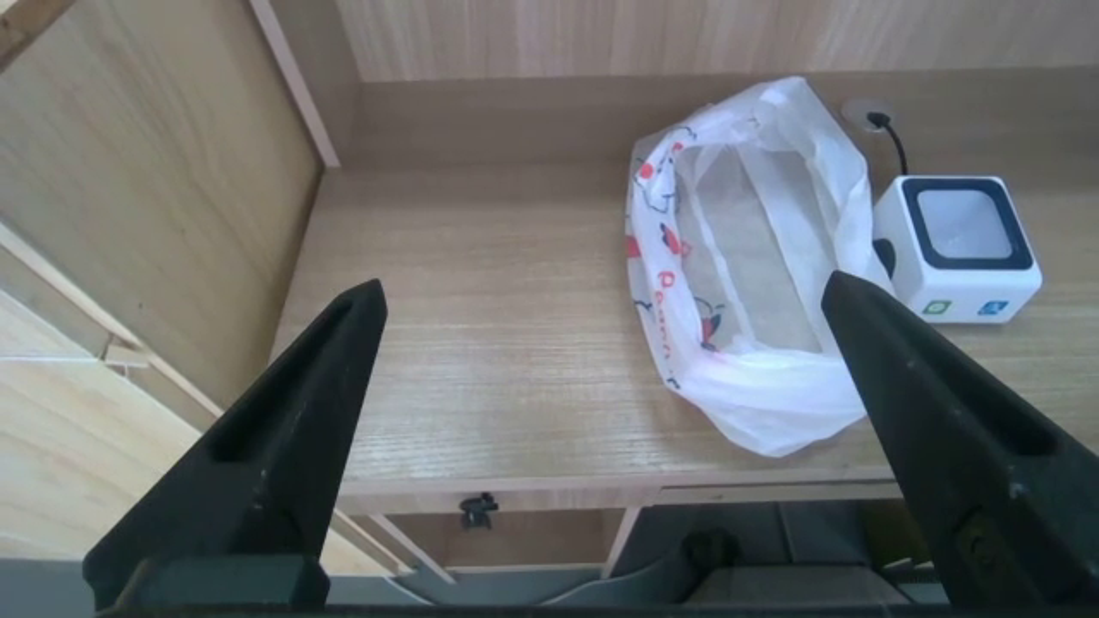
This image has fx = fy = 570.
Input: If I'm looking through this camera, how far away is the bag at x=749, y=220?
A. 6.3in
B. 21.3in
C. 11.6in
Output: B
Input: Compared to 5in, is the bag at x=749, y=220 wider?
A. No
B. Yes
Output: B
